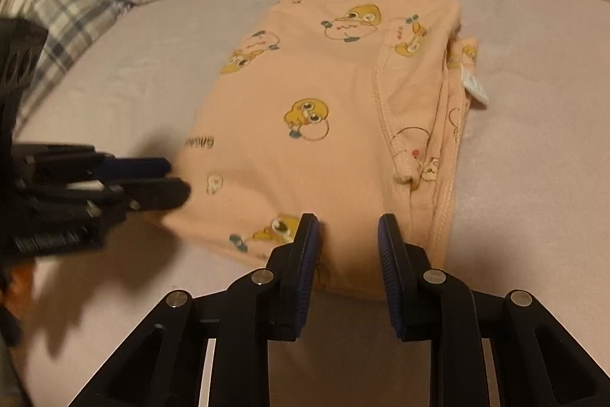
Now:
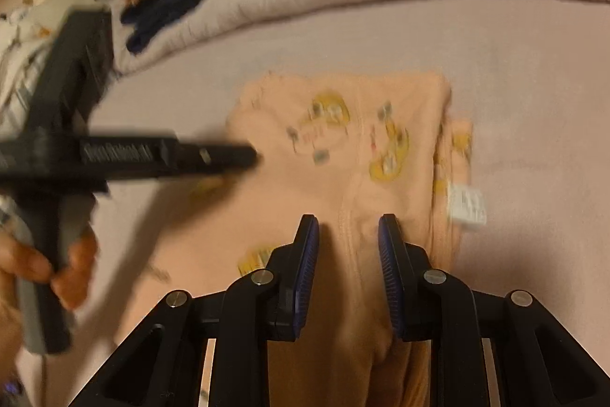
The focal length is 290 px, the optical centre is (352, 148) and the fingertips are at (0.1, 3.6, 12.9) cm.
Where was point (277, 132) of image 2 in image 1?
[312, 23]
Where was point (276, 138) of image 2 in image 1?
[310, 27]
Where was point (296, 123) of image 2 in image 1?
[332, 19]
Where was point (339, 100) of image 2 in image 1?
[373, 9]
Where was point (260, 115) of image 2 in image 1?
[299, 11]
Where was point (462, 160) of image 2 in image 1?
[470, 61]
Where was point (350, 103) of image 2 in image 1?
[383, 10]
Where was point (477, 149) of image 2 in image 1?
[481, 59]
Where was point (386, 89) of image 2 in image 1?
[415, 6]
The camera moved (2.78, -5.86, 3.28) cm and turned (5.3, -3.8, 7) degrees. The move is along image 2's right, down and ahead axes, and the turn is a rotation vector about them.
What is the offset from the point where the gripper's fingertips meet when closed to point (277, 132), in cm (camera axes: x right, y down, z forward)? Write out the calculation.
Same point in image 1: (312, 23)
Lens distortion: too large to triangulate
Depth ≈ 16.8 cm
Right of the camera ≈ -4.5 cm
Down from the camera ≈ -1.0 cm
From the fingertips = (right, down, depth) - fingertips = (-4.5, -1.0, 16.8) - (0.1, 3.6, 12.9) = (-4.6, -4.6, 3.9) cm
Between the fingers? no
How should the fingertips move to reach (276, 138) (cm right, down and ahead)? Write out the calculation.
Same point in image 1: (310, 27)
Lens distortion: too large to triangulate
Depth ≈ 16.6 cm
Right of the camera ≈ -4.5 cm
Down from the camera ≈ -0.6 cm
From the fingertips = (right, down, depth) - fingertips = (-4.5, -0.6, 16.6) - (0.1, 3.6, 12.9) = (-4.6, -4.2, 3.7) cm
Between the fingers? no
